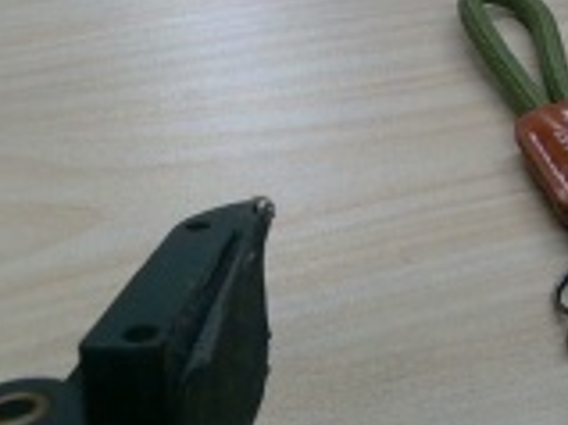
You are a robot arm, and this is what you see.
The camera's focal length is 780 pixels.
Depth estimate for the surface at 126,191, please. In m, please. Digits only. 0.182
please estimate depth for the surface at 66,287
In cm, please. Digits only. 16.3
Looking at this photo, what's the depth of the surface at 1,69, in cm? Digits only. 22.3
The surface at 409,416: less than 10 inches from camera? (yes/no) yes
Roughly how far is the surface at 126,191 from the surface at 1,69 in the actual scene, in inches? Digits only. 2.6
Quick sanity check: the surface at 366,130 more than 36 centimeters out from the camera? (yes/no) no
